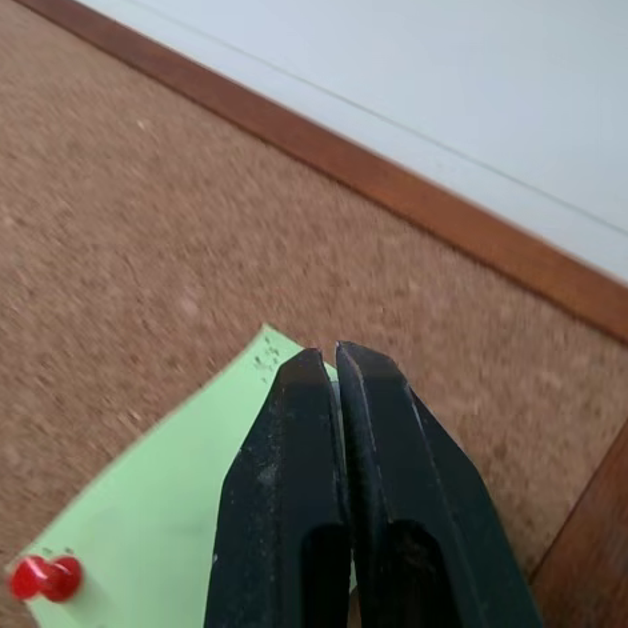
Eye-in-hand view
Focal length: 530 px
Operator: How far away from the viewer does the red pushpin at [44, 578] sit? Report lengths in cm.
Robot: 9
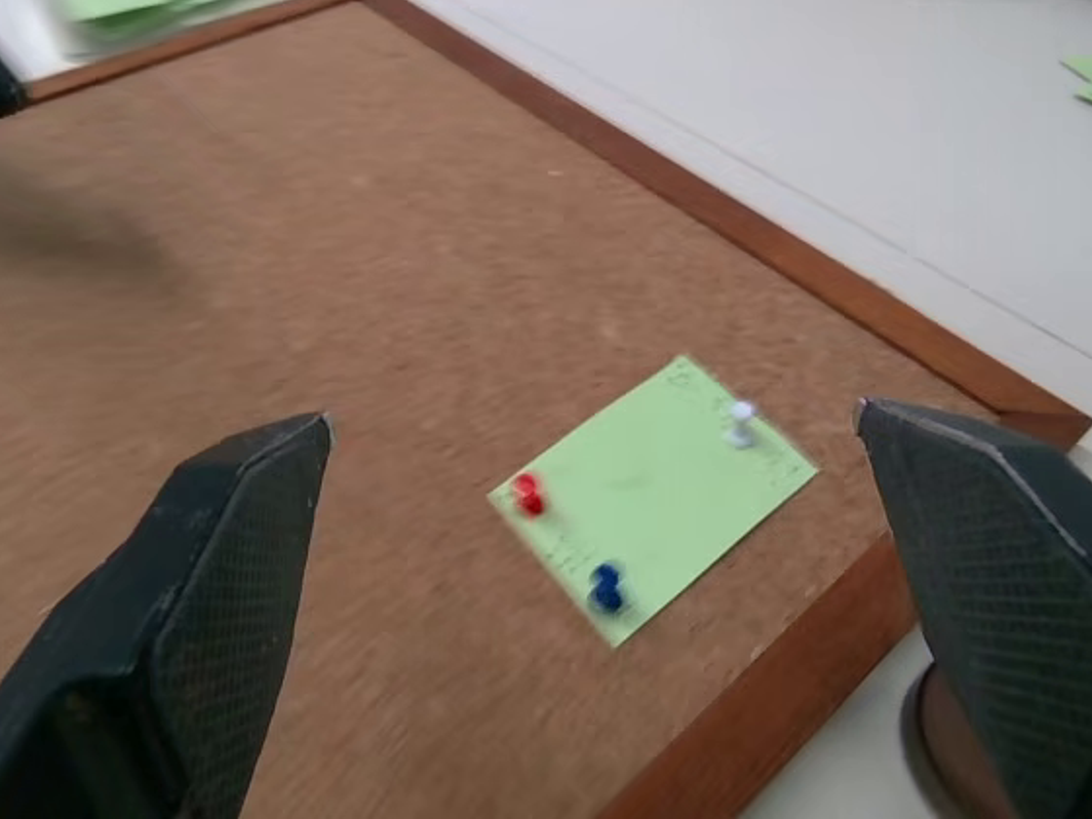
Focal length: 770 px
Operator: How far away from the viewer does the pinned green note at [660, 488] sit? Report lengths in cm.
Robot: 20
